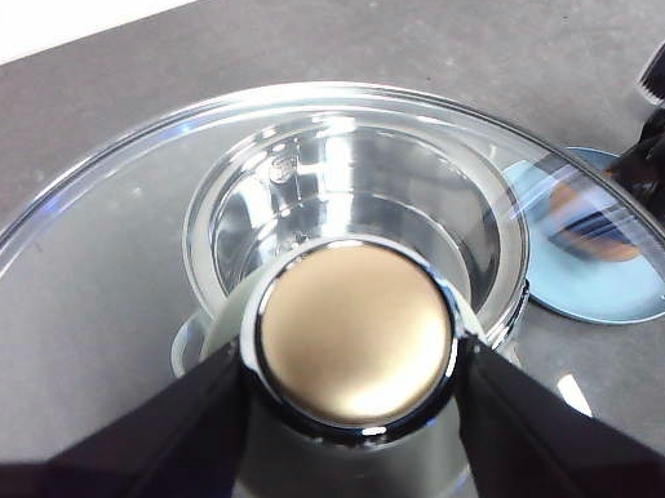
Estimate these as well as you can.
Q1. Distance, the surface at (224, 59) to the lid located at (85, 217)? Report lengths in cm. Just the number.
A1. 26.1

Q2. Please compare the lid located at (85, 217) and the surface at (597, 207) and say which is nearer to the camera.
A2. surface at (597, 207)

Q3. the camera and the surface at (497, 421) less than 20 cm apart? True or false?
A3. true

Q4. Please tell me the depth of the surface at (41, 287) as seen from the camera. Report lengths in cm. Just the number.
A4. 54.3

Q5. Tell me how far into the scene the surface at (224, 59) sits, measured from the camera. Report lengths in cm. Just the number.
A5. 71.5

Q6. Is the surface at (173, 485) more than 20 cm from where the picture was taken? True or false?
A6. false

